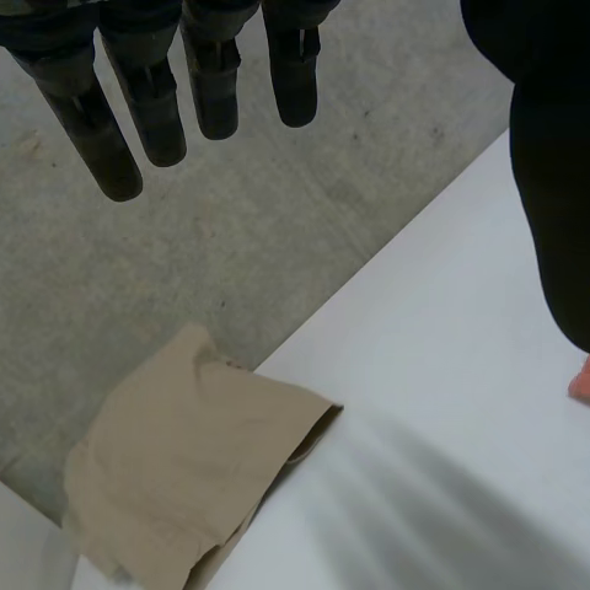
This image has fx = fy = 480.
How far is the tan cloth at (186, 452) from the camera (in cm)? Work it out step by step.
Real size ≈ 21.8 cm
Edge pixels: (98, 566), (248, 373)
Size in pixels = √((248 − 98)² + (566 − 373)²) = 244 px
Depth = focal length × real size / size in pixels = 480 × 21.8 / 244 = 42.9 cm
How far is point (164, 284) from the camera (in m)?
0.653
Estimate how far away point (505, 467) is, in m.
0.269
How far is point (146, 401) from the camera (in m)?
0.451
